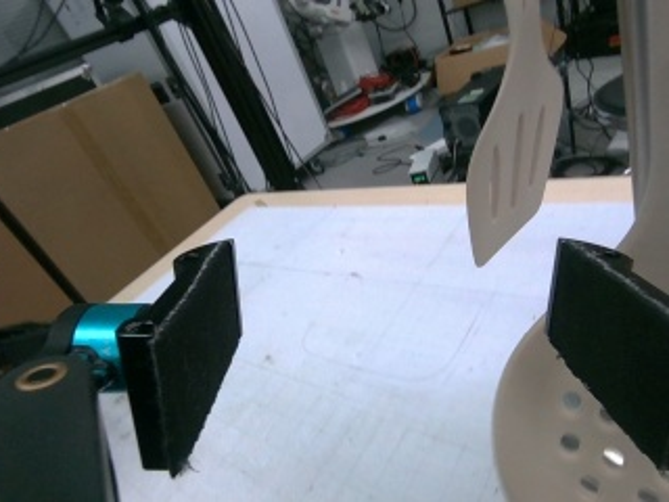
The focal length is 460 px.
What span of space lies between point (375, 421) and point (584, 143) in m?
1.817

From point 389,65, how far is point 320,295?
3022 mm

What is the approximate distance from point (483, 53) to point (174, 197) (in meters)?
1.718

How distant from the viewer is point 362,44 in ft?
9.954

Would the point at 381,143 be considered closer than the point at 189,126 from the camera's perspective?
No

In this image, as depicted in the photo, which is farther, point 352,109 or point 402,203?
point 352,109

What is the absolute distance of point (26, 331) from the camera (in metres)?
0.384

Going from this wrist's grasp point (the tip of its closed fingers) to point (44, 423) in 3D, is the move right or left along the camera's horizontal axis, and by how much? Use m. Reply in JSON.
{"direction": "left", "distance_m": 0.046}

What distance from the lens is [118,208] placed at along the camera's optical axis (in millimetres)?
1942

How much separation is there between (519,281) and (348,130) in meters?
2.742

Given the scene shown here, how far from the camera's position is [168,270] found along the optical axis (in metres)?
0.674

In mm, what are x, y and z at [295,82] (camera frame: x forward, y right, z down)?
(2558, -215, -947)

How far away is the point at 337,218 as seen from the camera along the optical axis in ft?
1.894

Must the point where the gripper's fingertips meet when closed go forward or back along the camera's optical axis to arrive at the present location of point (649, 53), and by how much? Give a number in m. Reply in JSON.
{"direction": "forward", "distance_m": 0.020}

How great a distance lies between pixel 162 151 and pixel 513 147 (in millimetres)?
2097

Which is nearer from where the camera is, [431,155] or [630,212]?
[630,212]

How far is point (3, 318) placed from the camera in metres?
1.742

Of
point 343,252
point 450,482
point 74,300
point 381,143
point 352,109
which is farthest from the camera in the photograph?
point 352,109

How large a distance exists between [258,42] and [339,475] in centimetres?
239.7

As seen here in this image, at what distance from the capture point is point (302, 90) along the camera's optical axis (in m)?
2.594

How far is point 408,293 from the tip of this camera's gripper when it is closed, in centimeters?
29.2

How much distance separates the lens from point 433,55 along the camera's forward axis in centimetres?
321.0

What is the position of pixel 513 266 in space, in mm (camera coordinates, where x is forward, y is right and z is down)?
(371, 148, 13)

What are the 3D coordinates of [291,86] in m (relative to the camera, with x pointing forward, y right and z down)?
(2.527, -0.236, -0.912)

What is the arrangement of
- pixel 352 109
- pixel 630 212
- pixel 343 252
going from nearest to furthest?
1. pixel 630 212
2. pixel 343 252
3. pixel 352 109

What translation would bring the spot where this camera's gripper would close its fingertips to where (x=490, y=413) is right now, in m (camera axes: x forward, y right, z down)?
(0.162, 0.083, 0.092)

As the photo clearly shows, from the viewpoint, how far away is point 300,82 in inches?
101.84
